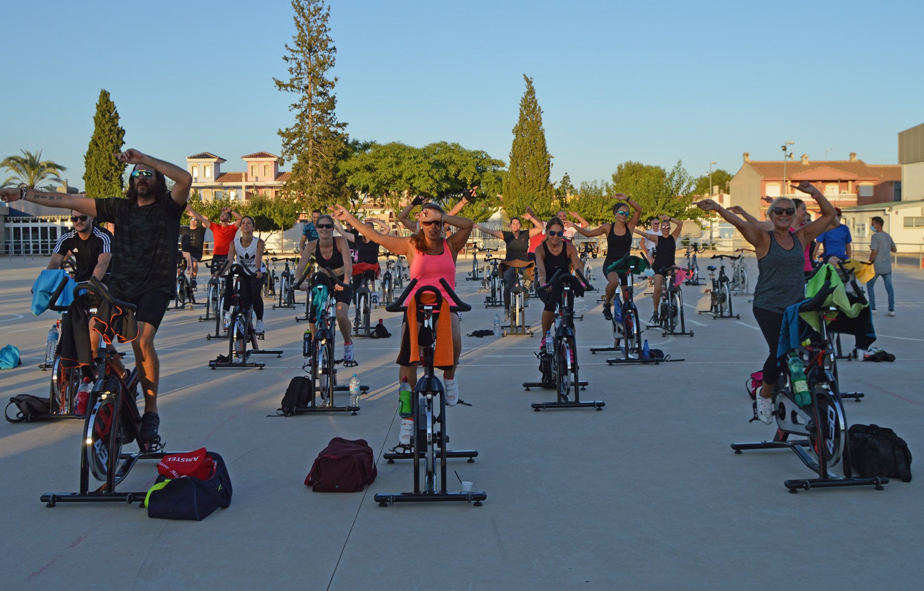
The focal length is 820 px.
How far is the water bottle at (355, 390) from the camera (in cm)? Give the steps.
Opposite edges: (355, 373), (355, 407)
Real size ≈ 33.6 cm
Size in pixels = 407 - 373 = 34 px
Distance from the camera = focal length · real size / size in pixels = 820 · 33.6 / 34 = 810.4 cm
